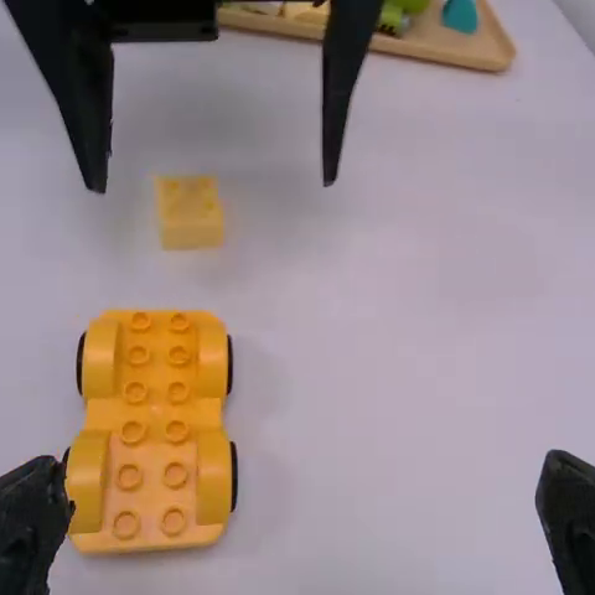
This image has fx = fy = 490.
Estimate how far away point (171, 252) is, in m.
0.262
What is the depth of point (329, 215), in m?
0.304
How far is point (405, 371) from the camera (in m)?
0.251
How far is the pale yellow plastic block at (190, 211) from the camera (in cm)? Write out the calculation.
Actual size ~ 3.2 cm
Opposite edges: (159, 214), (221, 209)
Apparent size = sqrt((221 - 159)**2 + (214 - 209)**2) = 62 px
Depth = focal length * actual size / apparent size = 490 * 3.2 / 62 = 25.3 cm
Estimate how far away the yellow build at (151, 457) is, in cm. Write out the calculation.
Actual size ~ 9.2 cm
Opposite edges: (151, 311), (151, 549)
Apparent size = 549 - 311 = 238 px
Depth = focal length * actual size / apparent size = 490 * 9.2 / 238 = 18.9 cm
